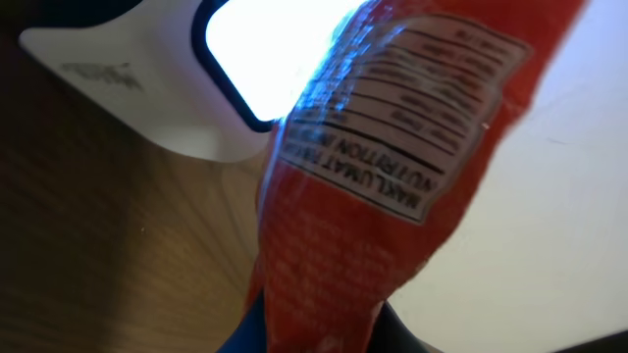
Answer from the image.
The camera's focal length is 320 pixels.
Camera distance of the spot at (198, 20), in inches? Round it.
4 inches

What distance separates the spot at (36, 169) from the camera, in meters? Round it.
0.14 meters

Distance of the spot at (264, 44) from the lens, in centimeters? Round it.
13 centimeters

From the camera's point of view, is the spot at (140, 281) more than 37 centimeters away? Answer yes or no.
no

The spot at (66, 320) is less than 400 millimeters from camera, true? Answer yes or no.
yes

